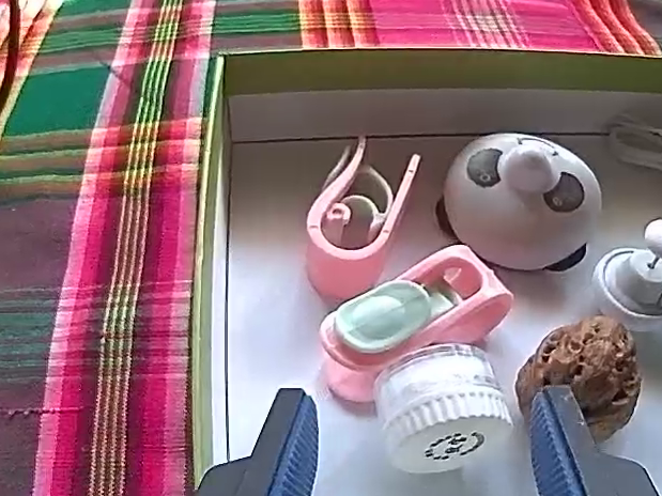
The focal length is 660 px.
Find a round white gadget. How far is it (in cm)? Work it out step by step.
Location: (442, 409)
Edge pixels: (382, 431), (499, 385)
Size in the image = √((499 - 382)² + (431 - 385)²) = 126 px
Real size ≈ 2.6 cm
Distance = focal length × real size / size in the image = 660 × 2.6 / 126 = 13.6 cm
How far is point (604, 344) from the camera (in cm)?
13.8
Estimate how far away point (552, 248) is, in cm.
17.8
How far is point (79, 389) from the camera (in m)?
0.146
